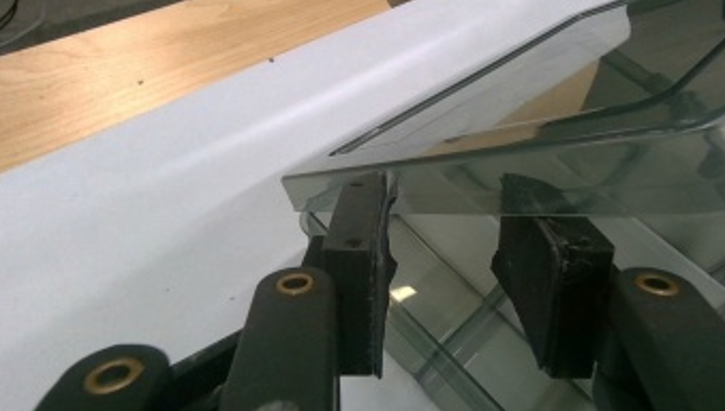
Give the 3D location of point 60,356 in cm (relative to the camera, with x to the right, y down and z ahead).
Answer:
(-10.3, 5.2, 16.6)

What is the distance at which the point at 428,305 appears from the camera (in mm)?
191

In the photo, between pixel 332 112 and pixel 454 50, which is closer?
pixel 332 112

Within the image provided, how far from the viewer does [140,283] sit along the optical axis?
0.605ft

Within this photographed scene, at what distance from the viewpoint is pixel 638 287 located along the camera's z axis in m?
0.067

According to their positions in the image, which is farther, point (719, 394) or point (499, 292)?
point (499, 292)

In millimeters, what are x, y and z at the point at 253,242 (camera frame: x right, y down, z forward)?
(-45, 16, 199)

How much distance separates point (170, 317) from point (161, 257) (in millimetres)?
26

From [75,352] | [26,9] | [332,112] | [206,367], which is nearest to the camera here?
[206,367]

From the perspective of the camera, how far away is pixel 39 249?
0.618 feet

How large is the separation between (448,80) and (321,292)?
0.230 meters

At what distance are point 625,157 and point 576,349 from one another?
34 mm

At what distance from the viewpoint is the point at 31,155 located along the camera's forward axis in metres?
0.239

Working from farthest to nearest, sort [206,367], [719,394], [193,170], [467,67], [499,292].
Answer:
[467,67], [193,170], [499,292], [206,367], [719,394]

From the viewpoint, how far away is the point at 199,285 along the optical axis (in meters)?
0.186

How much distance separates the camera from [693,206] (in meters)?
0.063

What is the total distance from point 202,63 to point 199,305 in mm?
171

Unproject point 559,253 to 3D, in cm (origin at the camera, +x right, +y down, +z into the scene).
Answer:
(3.3, 0.8, 7.5)

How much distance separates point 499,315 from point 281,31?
9.33 inches

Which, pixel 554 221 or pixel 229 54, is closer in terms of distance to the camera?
pixel 554 221

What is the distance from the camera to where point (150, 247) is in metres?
0.193

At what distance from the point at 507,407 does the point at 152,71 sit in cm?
26.0

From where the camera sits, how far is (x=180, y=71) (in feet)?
0.933
